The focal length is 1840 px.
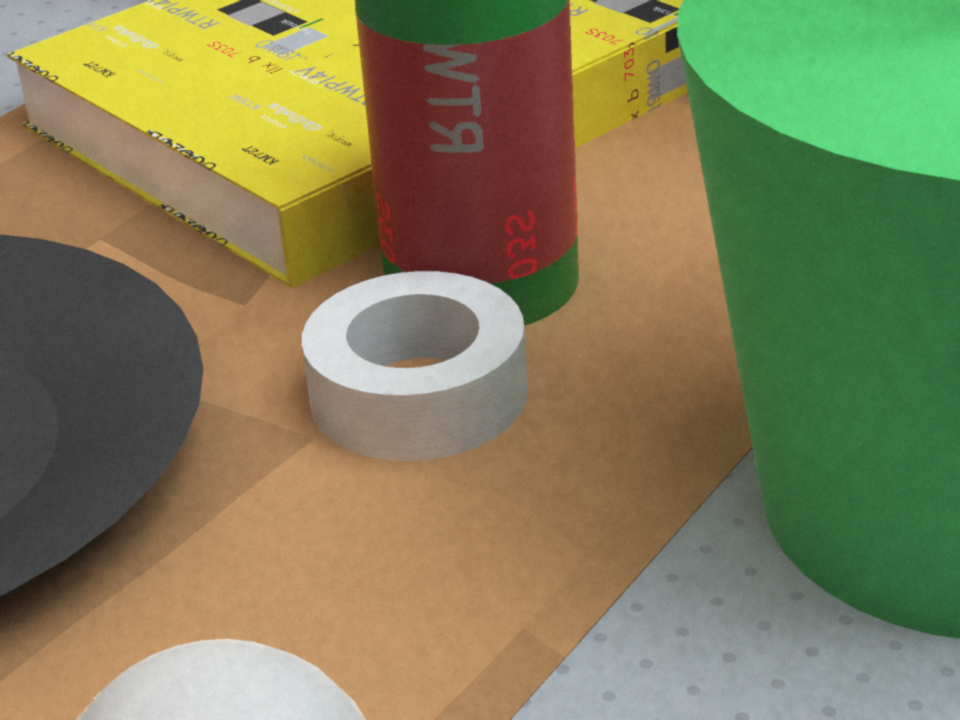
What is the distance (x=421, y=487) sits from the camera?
0.42m

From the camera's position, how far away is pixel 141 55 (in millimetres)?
565

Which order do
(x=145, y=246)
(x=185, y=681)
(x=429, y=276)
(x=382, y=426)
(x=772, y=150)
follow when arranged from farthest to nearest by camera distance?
1. (x=145, y=246)
2. (x=429, y=276)
3. (x=382, y=426)
4. (x=772, y=150)
5. (x=185, y=681)

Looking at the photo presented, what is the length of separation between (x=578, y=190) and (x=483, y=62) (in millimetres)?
106

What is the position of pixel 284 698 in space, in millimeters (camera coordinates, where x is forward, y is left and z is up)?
(293, 31, -54)

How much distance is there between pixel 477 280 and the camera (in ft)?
1.50

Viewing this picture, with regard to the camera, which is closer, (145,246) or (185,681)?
(185,681)

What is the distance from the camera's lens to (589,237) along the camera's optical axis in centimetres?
50.9

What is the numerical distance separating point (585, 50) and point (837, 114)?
9.50 inches

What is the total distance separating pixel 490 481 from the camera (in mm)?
422

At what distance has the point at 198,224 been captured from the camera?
1.724ft

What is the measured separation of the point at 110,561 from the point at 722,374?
0.15 m

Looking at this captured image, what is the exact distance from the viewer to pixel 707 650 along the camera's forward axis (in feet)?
1.22

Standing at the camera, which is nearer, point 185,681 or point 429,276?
point 185,681

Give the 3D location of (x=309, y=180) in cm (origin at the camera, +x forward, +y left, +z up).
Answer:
(49.3, 4.6, 4.8)

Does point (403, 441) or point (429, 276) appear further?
point (429, 276)

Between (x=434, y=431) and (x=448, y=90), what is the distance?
8.0 cm

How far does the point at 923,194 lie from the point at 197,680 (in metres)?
0.14

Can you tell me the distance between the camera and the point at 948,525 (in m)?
0.35

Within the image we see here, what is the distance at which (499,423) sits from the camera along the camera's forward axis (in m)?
0.43

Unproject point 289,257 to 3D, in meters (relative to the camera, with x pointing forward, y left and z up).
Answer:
(0.491, 0.051, 0.027)

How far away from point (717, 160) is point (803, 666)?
10.4cm

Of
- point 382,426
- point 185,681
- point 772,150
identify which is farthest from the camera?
point 382,426
